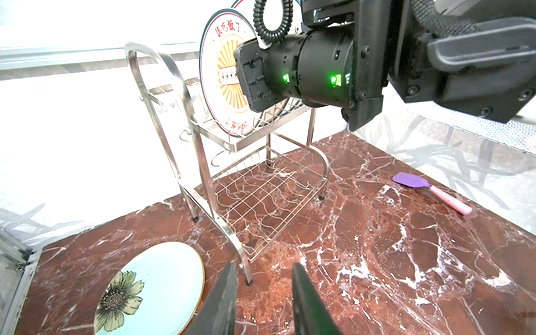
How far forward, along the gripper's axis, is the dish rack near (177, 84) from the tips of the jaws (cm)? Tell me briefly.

Around 17 cm to go.

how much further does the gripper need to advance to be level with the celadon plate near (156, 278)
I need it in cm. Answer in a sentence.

I'd say 21 cm.

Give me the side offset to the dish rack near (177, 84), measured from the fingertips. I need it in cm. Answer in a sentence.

I'd say 10 cm to the left.

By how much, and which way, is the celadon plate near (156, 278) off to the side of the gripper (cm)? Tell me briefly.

Just about 24 cm to the left.

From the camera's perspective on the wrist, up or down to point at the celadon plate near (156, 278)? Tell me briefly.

Down, in the image.

